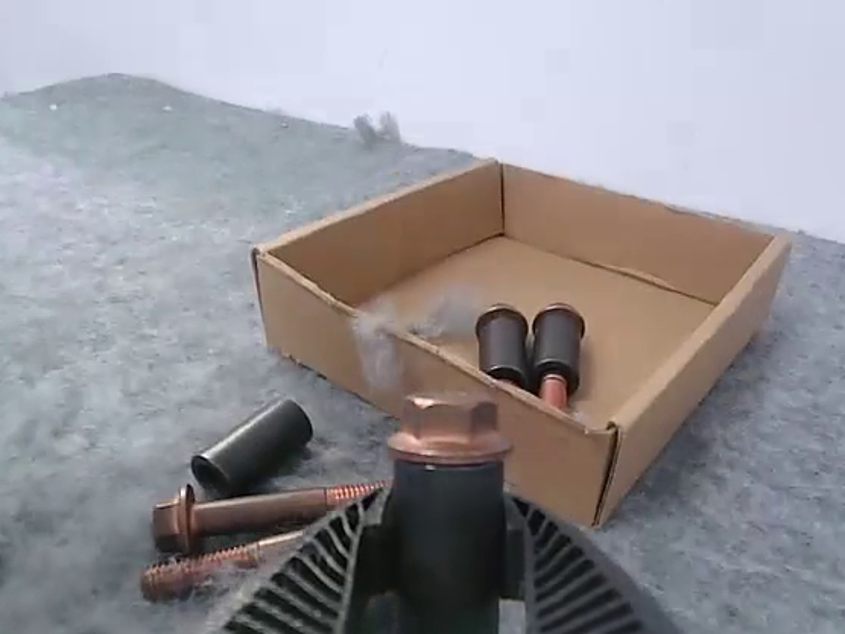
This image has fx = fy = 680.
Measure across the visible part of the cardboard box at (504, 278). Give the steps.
Physical size ≈ 15.0 cm
Edges: (373, 200), (702, 396)
Size in the image = √((702 - 373)² + (396 - 200)²) = 383 px
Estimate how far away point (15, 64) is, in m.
0.658
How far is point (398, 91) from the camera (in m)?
0.464
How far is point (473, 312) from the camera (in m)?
0.289
